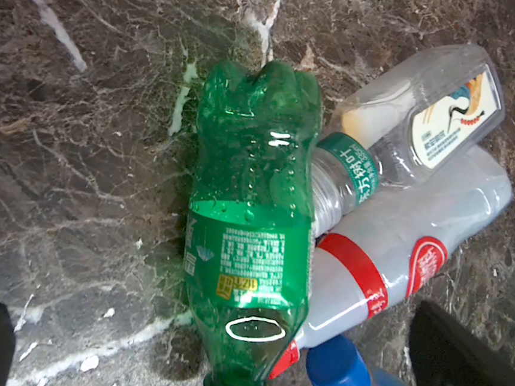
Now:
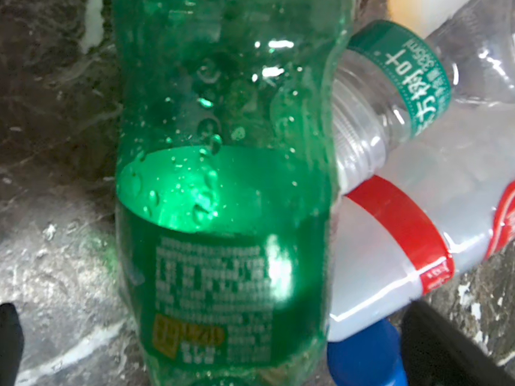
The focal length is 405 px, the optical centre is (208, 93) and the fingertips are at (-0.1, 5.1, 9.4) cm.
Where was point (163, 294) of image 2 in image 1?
[225, 261]
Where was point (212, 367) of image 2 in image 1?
[249, 305]
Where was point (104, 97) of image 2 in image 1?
[177, 162]
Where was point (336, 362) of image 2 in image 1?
[312, 366]
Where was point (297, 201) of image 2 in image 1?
[295, 217]
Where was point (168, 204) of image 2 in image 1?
[230, 212]
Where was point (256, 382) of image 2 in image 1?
[272, 320]
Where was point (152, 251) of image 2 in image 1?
[220, 237]
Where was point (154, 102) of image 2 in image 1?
[217, 164]
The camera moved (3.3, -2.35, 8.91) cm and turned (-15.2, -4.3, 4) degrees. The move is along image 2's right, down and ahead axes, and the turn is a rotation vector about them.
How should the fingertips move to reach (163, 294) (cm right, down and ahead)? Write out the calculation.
Same point in image 1: (225, 261)
Lens distortion: small
Corrected for the turn = (225, 261) rotated by (15.2, 4.3, -4) degrees = (261, 143)
Parallax in y = 143 - 294 = -151 px
Pixels from centre = 143 - 93 = 50 px
Depth = (focal length * move down - pixels from centre * move ahead) / parallax = (405 * (-2.35) - 50 * 8.91) / (-151) = (-951.75 - 445.5) / (-151) = -1397.25 / (-151) = 9.3 cm
Right of the camera ~ -1.0 cm
Down from the camera ~ 4.3 cm
Offset = (right, down, depth) - fingertips = (-1.0, 4.3, 9.3) - (-0.1, 5.1, 9.4) = (-0.9, -0.8, -0.1) cm
Between the fingers? yes
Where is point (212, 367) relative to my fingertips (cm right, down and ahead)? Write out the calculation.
Same point in image 1: (249, 305)
Lens distortion: small
Corrected for the turn = (249, 305) rotated by (15.2, 4.3, -4) degrees = (285, 180)
Parallax in y = 180 - 367 = -187 px
Pixels from centre = 180 - 93 = 87 px
Depth = (focal length * move down - pixels from centre * move ahead) / parallax = (405 * (-2.35) - 87 * 8.91) / (-187) = (-951.75 - 775.17) / (-187) = -1726.92 / (-187) = 9.2 cm
Right of the camera ~ 0.1 cm
Down from the camera ~ 5.9 cm
Offset = (right, down, depth) - fingertips = (0.1, 5.9, 9.2) - (-0.1, 5.1, 9.4) = (0.2, 0.8, -0.2) cm
Between the fingers? yes
